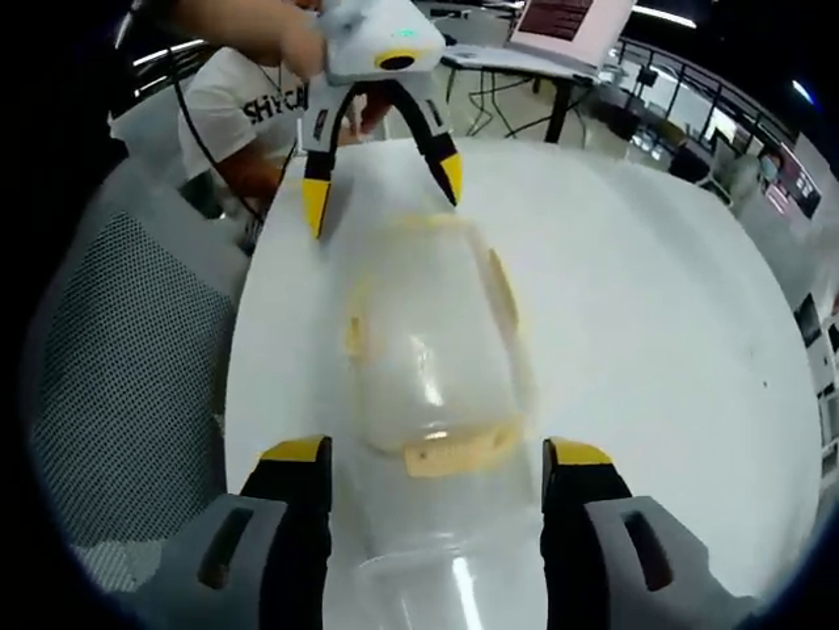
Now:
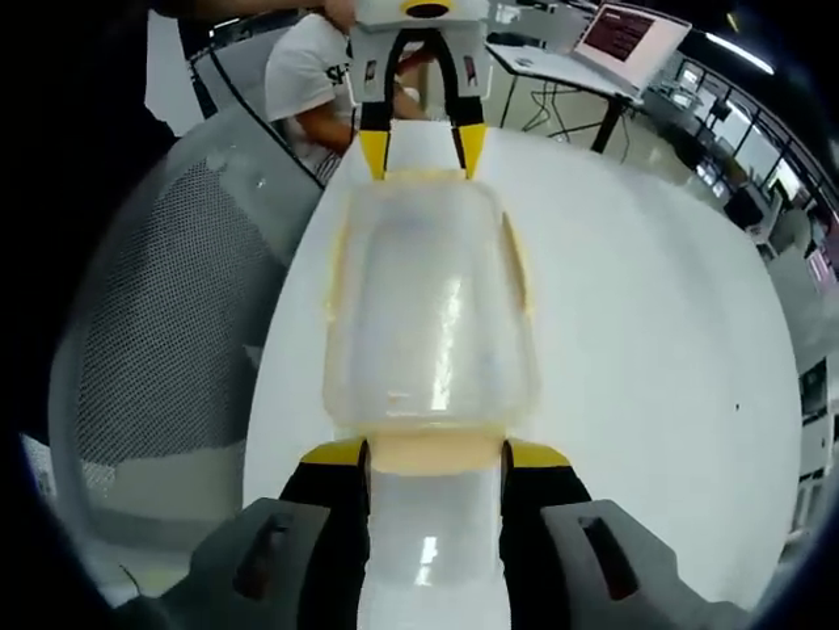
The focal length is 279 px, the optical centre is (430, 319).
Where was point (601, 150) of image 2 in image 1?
[555, 140]
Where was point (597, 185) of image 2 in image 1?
[576, 183]
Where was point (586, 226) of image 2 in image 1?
[586, 237]
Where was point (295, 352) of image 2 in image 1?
hidden
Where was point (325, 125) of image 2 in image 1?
[249, 171]
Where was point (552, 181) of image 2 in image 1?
[530, 188]
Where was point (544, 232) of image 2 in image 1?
[546, 259]
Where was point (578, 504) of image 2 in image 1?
on the gripper
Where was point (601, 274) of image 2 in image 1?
[621, 297]
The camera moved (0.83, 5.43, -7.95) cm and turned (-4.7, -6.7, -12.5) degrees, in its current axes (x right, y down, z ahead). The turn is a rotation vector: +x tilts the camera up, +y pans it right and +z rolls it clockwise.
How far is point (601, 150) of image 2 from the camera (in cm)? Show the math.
Match in image 1: (555, 140)
Lens distortion: too large to triangulate
Depth ≈ 53.4 cm
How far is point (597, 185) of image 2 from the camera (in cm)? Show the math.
Match in image 1: (576, 183)
Lens distortion: too large to triangulate
Depth ≈ 35.0 cm
